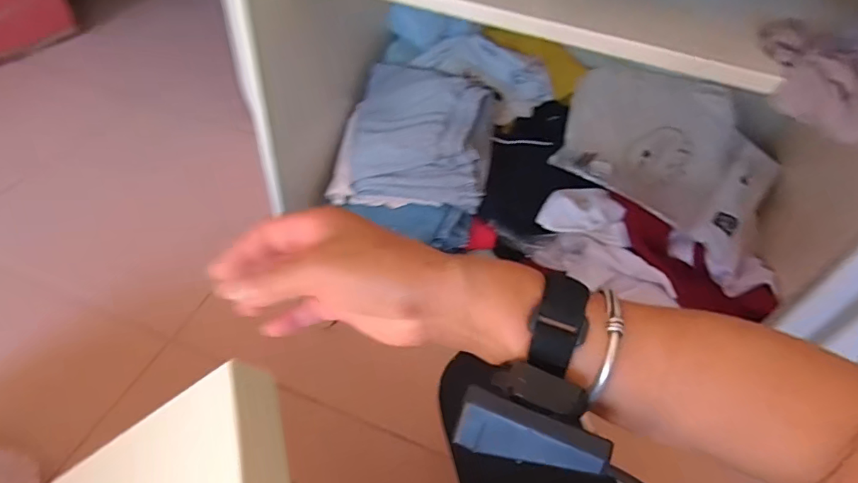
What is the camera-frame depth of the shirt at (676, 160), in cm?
93.1
